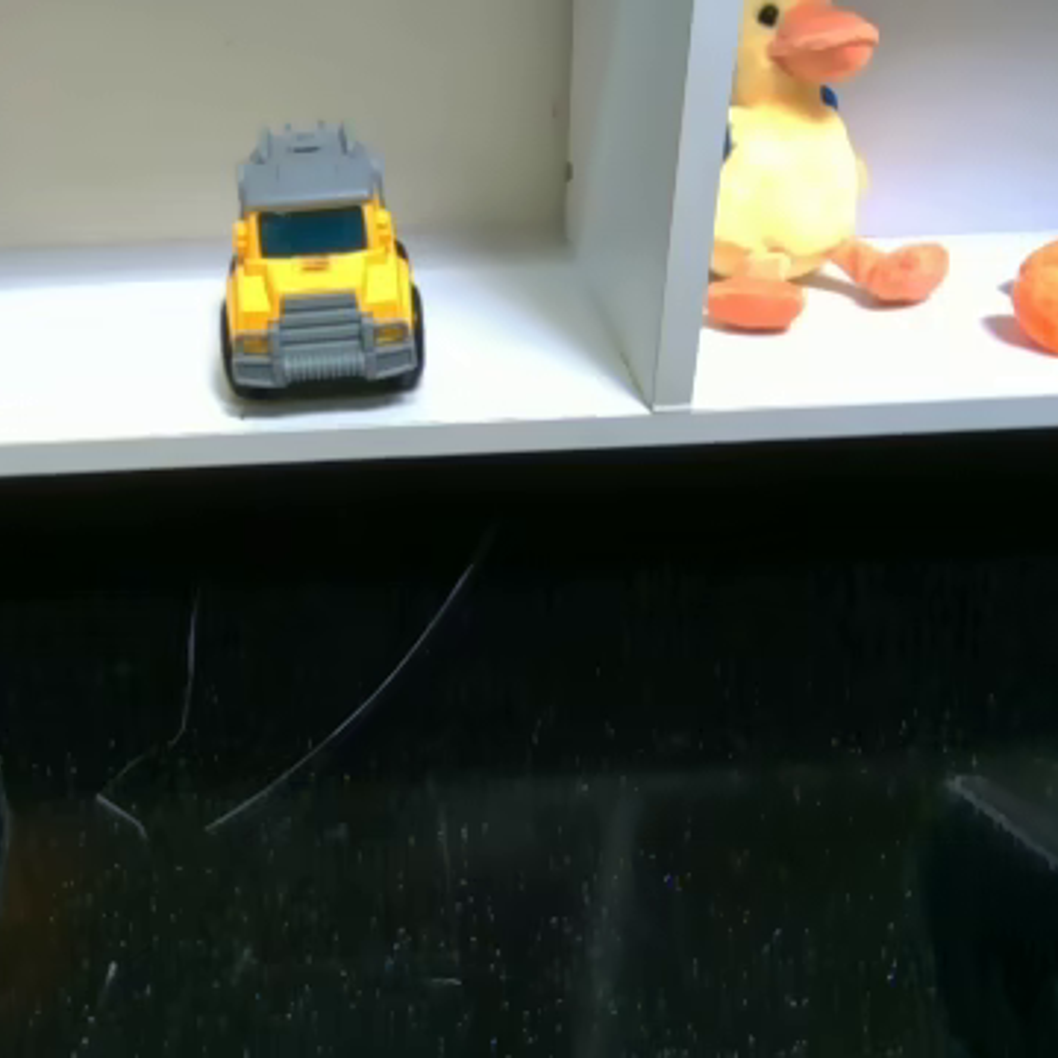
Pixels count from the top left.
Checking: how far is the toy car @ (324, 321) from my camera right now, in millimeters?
That's 275 millimeters.
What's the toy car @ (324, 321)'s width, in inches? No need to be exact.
Around 2 inches, I'd say.
